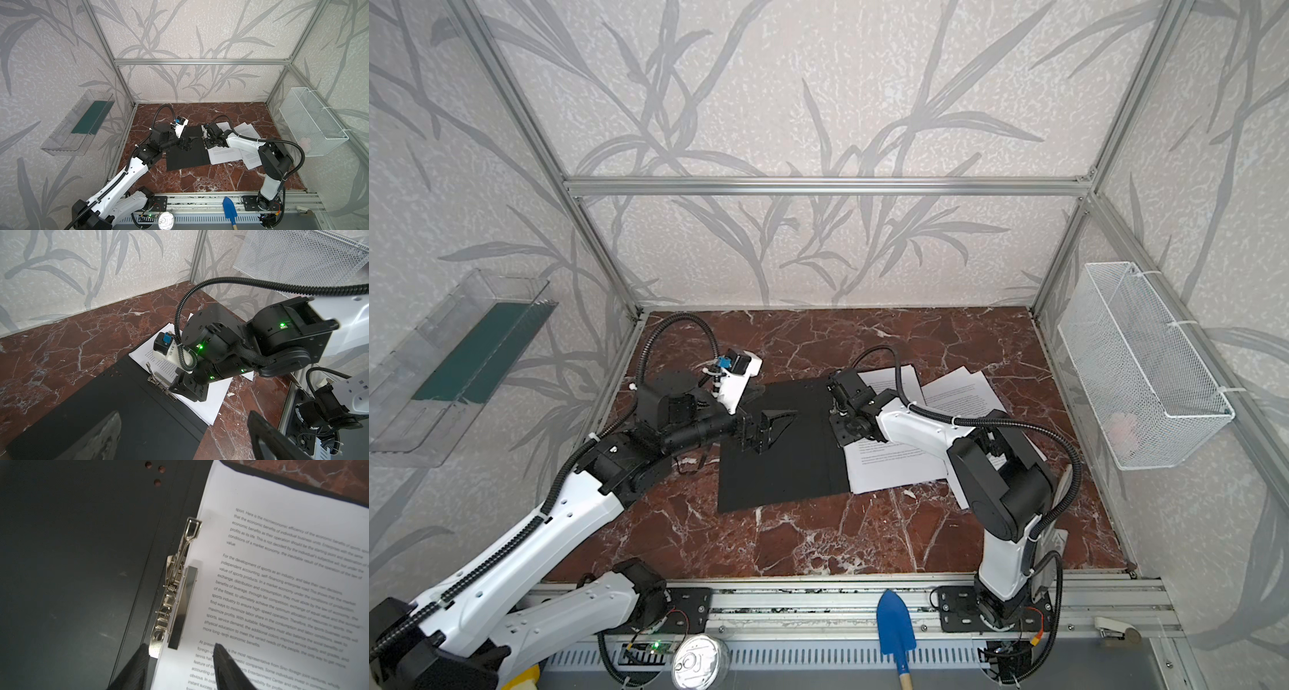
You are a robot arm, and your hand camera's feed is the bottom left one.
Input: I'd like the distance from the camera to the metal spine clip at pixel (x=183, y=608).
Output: approximately 11.5 centimeters
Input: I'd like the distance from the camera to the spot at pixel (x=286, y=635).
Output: approximately 13.0 centimeters
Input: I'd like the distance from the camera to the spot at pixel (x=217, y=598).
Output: approximately 13.1 centimeters
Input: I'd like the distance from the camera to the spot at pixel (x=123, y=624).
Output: approximately 13.5 centimeters
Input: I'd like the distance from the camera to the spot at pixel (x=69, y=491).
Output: approximately 14.2 centimeters
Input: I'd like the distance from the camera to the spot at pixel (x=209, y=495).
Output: approximately 13.3 centimeters
